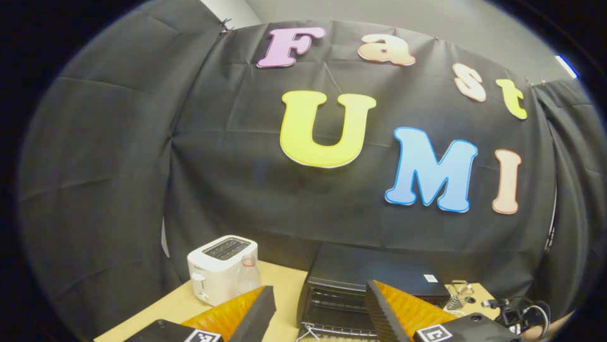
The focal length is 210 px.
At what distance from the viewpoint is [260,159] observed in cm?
73.8

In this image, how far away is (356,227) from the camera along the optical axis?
0.67 metres

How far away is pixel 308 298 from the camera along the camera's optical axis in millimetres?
355

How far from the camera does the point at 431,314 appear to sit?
66mm

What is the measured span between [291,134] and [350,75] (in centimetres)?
37.1

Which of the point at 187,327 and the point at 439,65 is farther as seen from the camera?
the point at 439,65

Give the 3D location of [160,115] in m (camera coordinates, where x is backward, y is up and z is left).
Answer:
(-0.649, 0.282, 0.587)

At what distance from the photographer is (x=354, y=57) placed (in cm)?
72.2

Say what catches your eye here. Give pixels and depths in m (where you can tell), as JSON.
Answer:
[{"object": "black electric oven", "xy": [359, 288], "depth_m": 0.327}, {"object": "wire rack", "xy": [459, 292]}, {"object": "small clear plastic bottle", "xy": [249, 275]}, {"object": "white two-slot toaster", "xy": [219, 267], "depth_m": 0.406}]

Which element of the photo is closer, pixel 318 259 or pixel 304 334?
pixel 304 334

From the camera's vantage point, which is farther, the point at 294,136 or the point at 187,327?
the point at 294,136

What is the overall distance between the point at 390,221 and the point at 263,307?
642mm

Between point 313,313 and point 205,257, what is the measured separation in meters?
0.33

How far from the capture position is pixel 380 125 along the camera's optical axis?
67.7cm

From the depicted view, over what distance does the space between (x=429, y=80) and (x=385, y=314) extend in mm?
906

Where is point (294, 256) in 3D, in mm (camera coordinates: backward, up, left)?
(-713, -374, 40)

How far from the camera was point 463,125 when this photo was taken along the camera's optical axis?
1.968 ft

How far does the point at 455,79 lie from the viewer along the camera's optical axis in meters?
0.61
